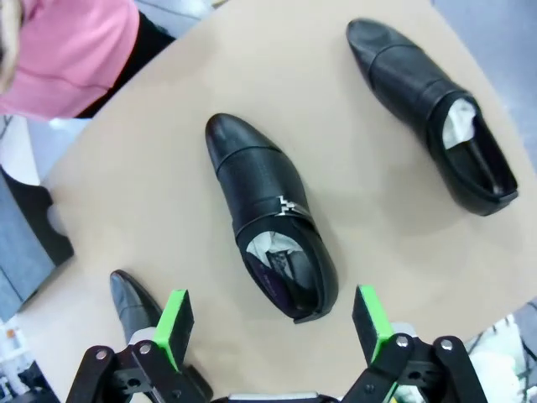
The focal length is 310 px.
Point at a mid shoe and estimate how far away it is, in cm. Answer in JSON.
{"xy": [269, 219], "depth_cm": 30.2}
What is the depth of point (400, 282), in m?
0.35
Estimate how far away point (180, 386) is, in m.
0.07
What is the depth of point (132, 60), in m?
0.62
